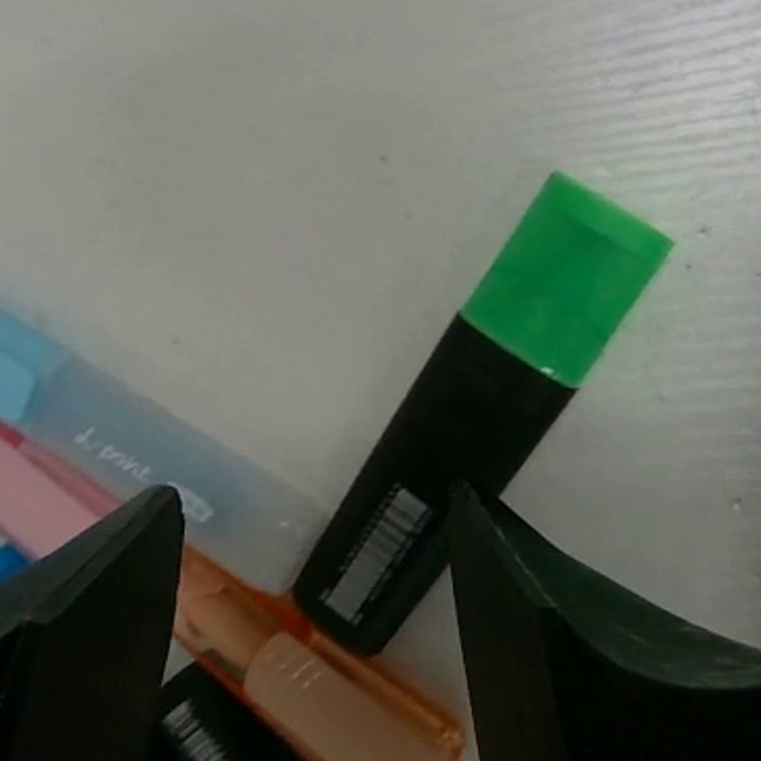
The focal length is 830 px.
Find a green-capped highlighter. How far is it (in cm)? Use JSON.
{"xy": [579, 261], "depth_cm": 14.9}
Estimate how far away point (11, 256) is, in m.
0.21
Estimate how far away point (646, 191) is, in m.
0.16
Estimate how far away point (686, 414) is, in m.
0.16
